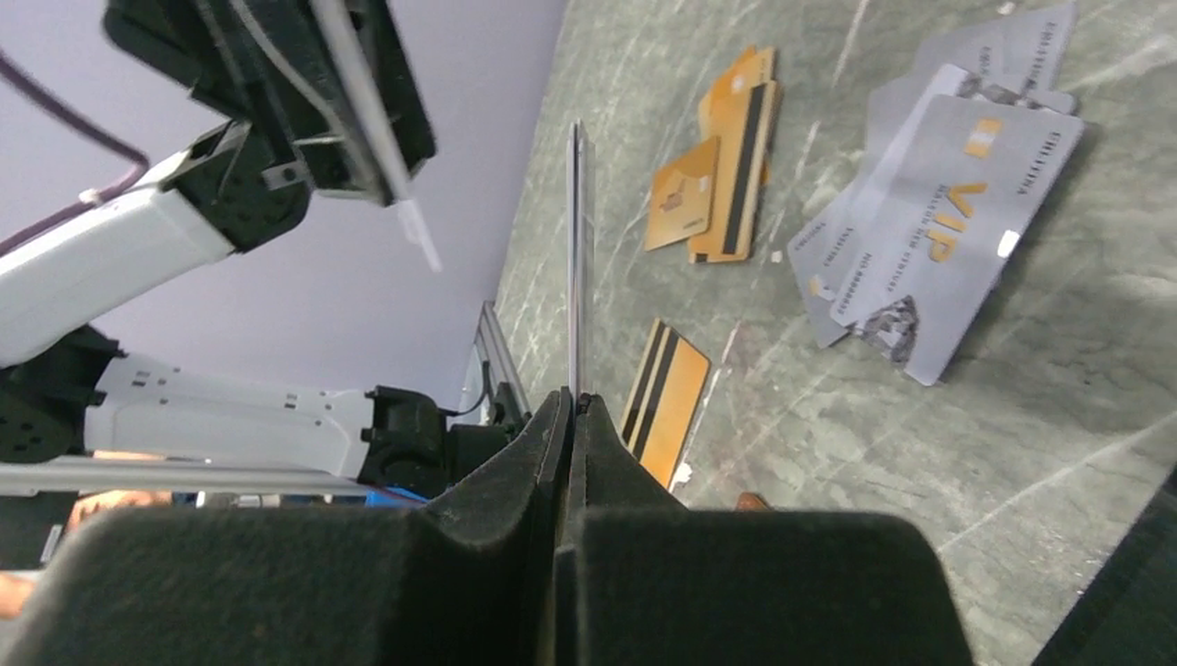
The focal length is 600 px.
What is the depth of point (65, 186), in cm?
62.1
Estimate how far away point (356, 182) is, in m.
0.252
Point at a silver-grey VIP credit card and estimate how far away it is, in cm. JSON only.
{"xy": [991, 149], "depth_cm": 18.3}
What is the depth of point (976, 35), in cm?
19.7
